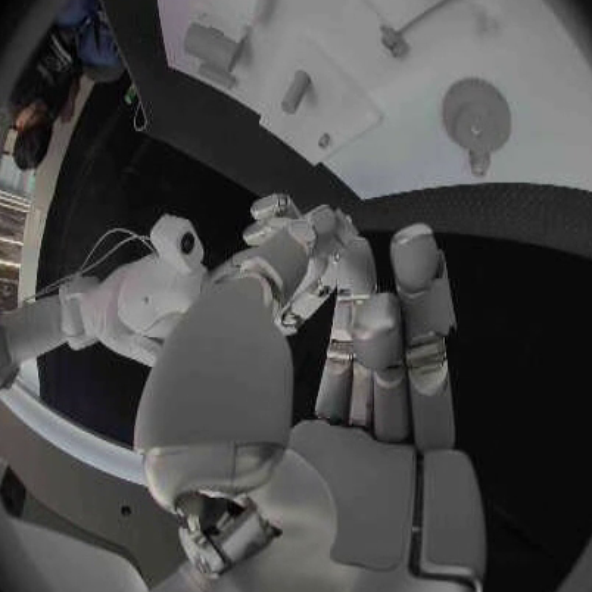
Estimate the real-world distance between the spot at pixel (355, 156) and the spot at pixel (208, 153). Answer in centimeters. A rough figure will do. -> about 39 centimeters
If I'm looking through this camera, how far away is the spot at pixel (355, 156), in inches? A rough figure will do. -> about 10 inches
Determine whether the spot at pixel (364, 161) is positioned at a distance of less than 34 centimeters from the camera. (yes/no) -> yes
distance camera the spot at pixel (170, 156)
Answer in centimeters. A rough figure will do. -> about 94 centimeters
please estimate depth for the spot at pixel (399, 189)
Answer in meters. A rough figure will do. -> about 0.26 meters
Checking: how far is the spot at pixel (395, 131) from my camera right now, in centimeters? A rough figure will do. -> about 17 centimeters
